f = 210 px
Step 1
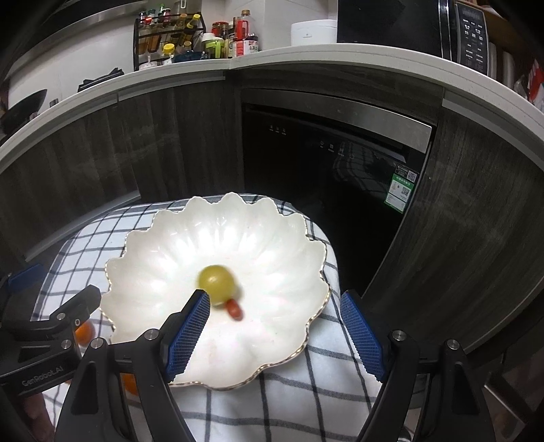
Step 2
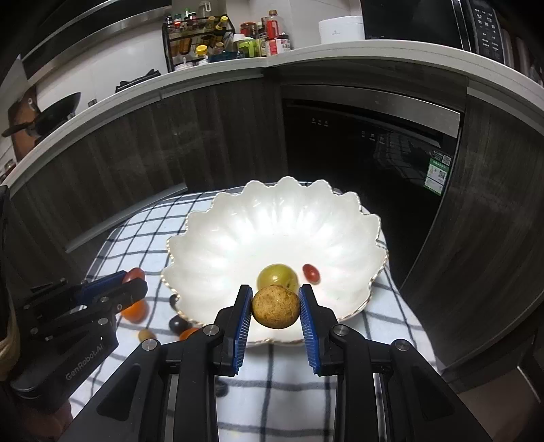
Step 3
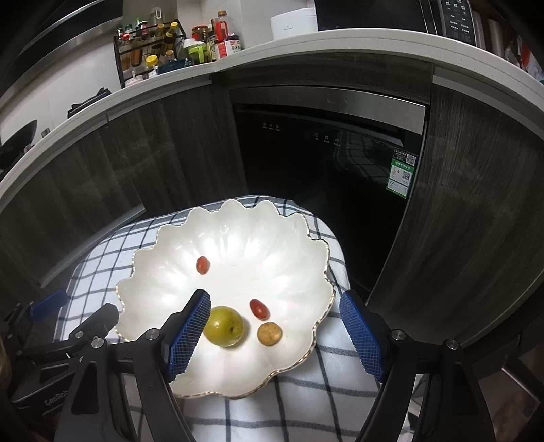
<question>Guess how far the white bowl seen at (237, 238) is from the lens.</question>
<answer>The camera is 0.33 meters from the white bowl seen at (237, 238).</answer>
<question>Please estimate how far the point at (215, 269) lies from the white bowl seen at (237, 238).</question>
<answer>I'd say 0.06 meters.</answer>
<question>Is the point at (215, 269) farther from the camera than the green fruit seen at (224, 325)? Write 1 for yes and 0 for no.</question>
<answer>1</answer>
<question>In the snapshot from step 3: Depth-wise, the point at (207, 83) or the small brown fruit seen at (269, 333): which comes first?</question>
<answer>It looks like the small brown fruit seen at (269, 333) is nearer.</answer>
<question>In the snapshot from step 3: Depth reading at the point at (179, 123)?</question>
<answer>Estimated at 0.56 meters.</answer>
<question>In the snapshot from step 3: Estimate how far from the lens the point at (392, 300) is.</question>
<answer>0.49 meters from the camera.</answer>
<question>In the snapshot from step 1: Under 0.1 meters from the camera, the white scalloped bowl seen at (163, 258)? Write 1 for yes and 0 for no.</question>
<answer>0</answer>
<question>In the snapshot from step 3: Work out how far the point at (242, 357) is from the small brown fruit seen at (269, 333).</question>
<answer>Somewhere around 0.05 meters.</answer>
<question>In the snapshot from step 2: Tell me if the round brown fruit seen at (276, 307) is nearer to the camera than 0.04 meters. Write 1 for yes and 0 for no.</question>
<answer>0</answer>
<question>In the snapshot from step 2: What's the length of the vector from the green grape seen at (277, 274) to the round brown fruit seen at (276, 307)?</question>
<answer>roughly 0.13 meters</answer>
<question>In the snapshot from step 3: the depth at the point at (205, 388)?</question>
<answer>Roughly 0.15 meters.</answer>
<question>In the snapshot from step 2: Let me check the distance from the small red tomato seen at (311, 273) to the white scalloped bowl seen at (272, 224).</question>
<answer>They're about 0.13 meters apart.</answer>
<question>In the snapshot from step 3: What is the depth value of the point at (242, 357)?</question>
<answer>Approximately 0.21 meters.</answer>
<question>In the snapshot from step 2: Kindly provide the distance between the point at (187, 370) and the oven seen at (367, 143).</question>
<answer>It comes to 0.53 meters.</answer>
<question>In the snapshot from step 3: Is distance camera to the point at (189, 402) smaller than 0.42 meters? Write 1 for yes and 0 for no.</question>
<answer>1</answer>
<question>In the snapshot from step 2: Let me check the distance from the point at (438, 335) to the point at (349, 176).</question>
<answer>I get 0.54 meters.</answer>
